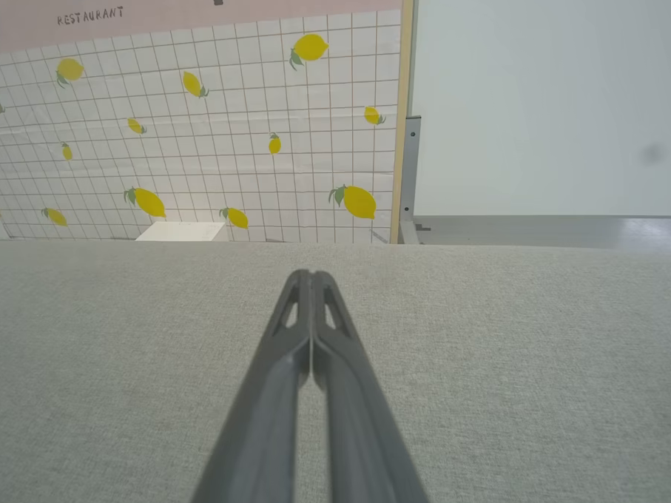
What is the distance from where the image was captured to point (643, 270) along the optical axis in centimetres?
39.6

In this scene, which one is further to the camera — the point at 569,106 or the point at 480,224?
the point at 480,224

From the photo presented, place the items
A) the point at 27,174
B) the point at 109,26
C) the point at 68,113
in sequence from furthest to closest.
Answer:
the point at 27,174, the point at 68,113, the point at 109,26

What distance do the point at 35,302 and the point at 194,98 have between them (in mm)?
612

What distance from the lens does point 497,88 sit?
0.903 m

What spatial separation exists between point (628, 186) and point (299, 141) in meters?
0.858

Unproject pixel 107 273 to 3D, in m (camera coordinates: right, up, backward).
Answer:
(-0.256, -0.025, -0.389)

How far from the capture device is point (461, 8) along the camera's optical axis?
823 millimetres

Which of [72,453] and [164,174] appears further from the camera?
[164,174]

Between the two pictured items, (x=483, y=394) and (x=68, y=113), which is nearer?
(x=483, y=394)

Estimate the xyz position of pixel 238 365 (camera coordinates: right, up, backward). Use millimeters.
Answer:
(-73, -87, -273)

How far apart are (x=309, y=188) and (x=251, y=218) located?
0.184 m

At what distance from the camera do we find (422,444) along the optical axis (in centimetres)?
22.4

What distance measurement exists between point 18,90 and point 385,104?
0.903m

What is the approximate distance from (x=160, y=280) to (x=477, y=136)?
869 millimetres

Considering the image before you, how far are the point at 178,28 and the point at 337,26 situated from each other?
0.336 meters

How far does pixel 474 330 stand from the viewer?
12.09 inches

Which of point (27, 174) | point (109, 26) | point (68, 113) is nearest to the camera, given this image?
point (109, 26)

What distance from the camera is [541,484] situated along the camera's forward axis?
20.7 centimetres

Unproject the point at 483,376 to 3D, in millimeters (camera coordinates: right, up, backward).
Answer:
(103, -88, -267)

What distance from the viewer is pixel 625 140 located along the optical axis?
3.089 feet

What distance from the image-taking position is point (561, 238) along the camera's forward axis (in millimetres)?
1071

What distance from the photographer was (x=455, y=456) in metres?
0.219
